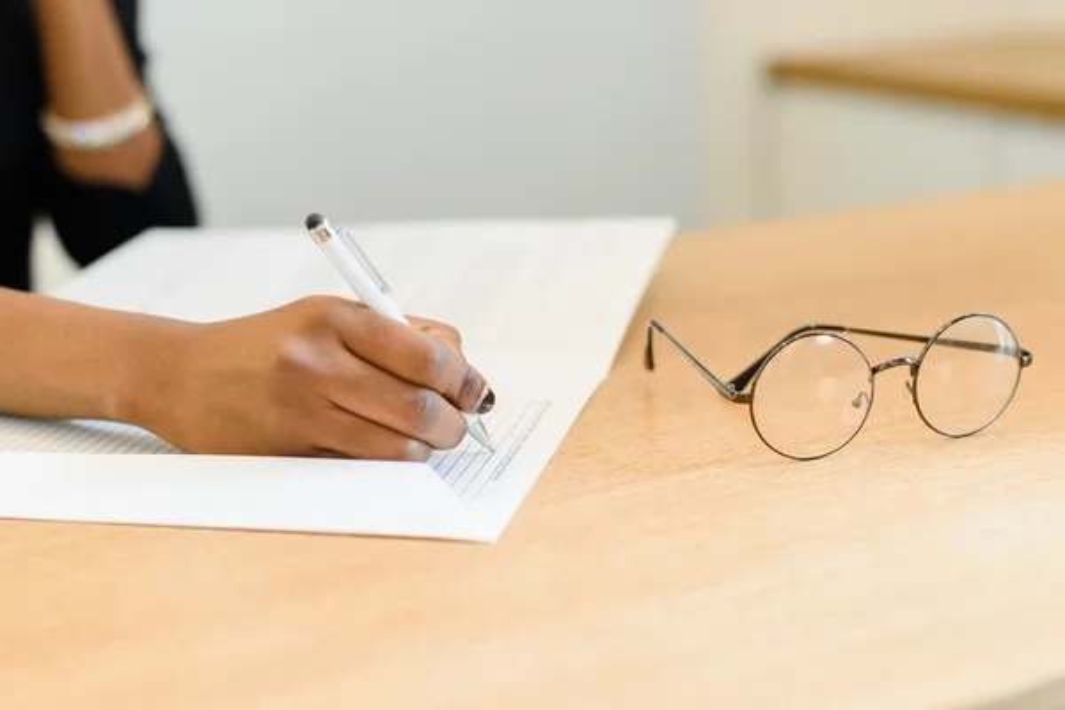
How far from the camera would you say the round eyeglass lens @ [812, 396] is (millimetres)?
812 millimetres

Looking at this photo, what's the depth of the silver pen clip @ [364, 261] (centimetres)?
80.2 centimetres

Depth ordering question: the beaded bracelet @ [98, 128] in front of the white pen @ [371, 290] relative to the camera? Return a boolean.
False

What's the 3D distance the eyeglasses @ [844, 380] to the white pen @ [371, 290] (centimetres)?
20.3 centimetres

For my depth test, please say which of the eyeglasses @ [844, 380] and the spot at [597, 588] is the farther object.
The eyeglasses @ [844, 380]

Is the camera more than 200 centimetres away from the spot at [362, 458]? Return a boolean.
False

